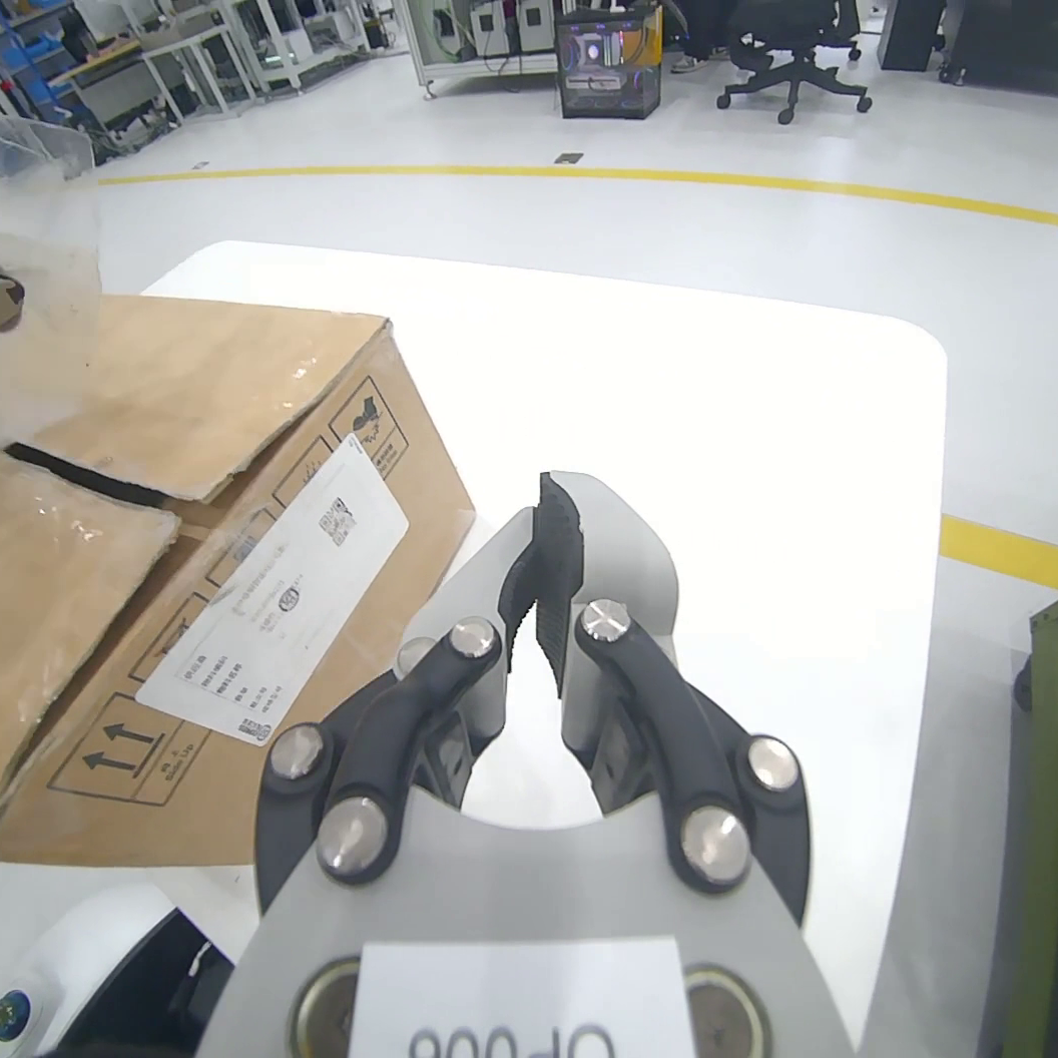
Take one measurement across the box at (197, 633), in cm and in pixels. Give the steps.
Actual size ≈ 27.8 cm
Edge pixels: (197, 302), (197, 864)
Apparent size = 864 − 302 = 562 px
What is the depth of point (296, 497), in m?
0.197
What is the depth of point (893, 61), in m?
2.294
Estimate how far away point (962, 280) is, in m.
1.295
